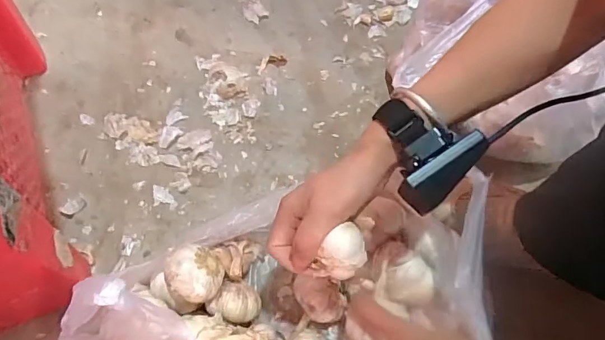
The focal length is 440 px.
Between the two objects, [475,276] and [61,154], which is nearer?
[475,276]

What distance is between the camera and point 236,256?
0.456 meters

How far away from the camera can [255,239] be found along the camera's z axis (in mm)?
501

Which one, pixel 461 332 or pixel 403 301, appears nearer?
pixel 461 332

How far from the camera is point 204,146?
56.7 centimetres

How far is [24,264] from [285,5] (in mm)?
519

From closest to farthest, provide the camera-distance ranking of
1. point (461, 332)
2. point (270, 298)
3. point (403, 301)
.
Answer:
point (461, 332), point (403, 301), point (270, 298)

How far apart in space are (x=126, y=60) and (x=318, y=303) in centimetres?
44.7

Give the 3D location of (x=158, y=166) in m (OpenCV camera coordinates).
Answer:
(-0.183, -0.005, 0.554)

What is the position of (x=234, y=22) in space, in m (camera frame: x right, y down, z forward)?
(-0.105, -0.229, 0.672)

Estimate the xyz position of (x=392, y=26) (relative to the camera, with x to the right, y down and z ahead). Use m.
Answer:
(0.139, -0.224, 0.675)

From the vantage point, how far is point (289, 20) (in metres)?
0.671

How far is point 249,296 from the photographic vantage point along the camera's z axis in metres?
0.437

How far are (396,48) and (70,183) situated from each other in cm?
48.8

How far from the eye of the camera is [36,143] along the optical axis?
56.5 cm

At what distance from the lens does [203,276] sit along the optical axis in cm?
40.4

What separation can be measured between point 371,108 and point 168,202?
29.8cm

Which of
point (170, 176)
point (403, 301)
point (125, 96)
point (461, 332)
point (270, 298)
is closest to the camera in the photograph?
point (461, 332)

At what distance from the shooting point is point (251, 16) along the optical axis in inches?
26.51

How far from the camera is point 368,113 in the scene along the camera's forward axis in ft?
1.972

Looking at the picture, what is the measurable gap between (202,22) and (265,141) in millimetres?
235

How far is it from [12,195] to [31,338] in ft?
0.697
